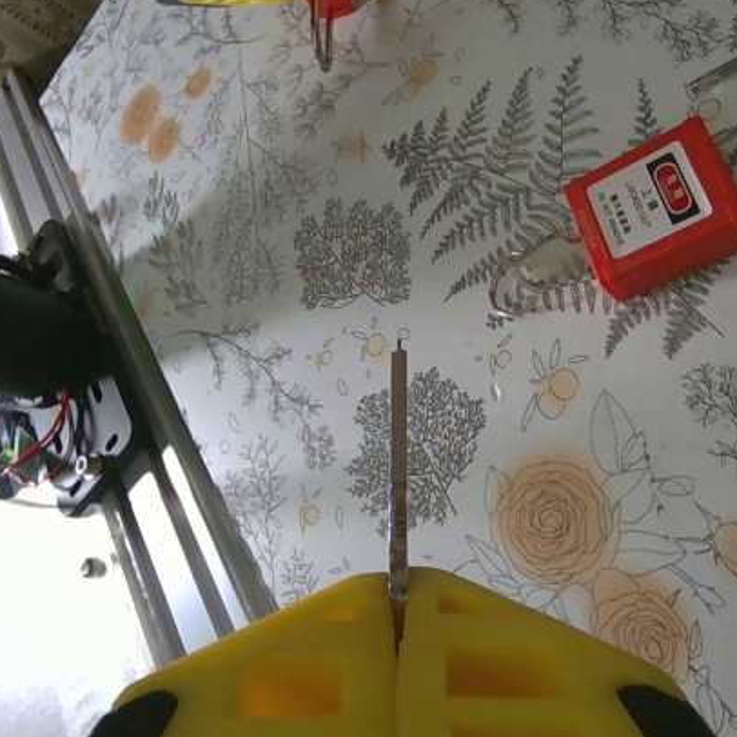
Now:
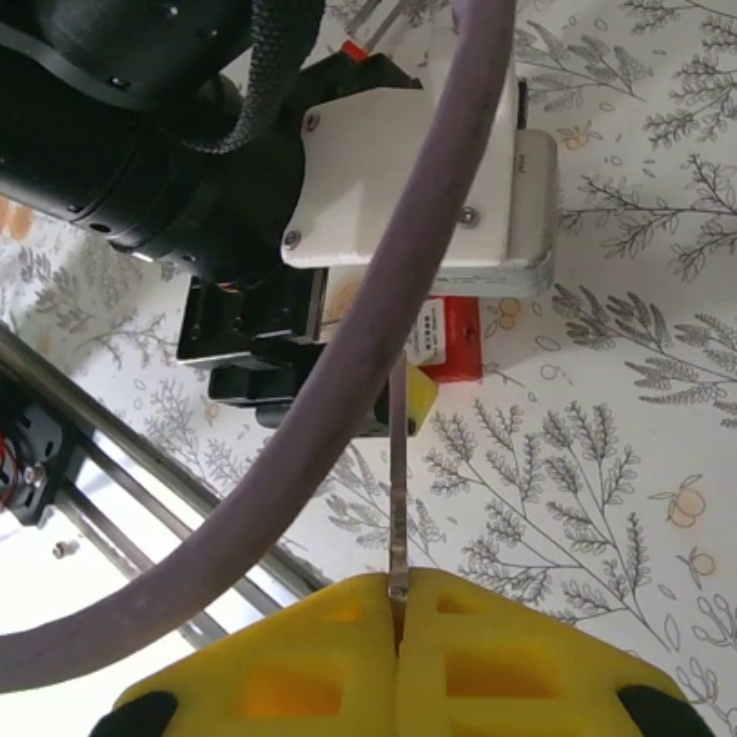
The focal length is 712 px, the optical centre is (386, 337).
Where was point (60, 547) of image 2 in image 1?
[90, 563]
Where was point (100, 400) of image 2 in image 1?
[184, 413]
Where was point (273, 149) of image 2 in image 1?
moved
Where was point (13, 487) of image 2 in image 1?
[64, 463]
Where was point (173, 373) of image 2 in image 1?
[277, 434]
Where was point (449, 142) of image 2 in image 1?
moved
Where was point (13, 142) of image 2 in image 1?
moved
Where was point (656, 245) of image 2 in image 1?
out of view
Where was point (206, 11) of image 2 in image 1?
moved
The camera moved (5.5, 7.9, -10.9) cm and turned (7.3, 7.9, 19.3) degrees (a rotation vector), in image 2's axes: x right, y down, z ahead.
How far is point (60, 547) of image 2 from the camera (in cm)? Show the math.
Same point in image 1: (90, 563)
Lens distortion: small
With the camera's turn undone = (90, 563) rotated by (-7.3, -7.9, -19.3) degrees = (69, 801)
Disparity in y = 801 − 547 = 254 px
Pixels from centre = 801 − 337 = 464 px
Depth = (focal length × move down − pixels from centre × move ahead) / disparity = (712 × 7.9 − 464 × (-10.9)) / 254 = (5624.8 − (-5057.6)) / 254 = 10682.4 / 254 = 42.1 cm
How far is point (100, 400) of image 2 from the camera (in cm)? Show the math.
Same point in image 1: (184, 413)
Lens distortion: small
With the camera's turn undone = (184, 413) rotated by (-7.3, -7.9, -19.3) degrees = (123, 596)
Disparity in y = 596 − 400 = 196 px
Pixels from centre = 596 − 337 = 259 px
Depth = (focal length × move down − pixels from centre × move ahead) / disparity = (712 × 7.9 − 259 × (-10.9)) / 196 = (5624.8 − (-2823.1)) / 196 = 8447.9 / 196 = 43.1 cm
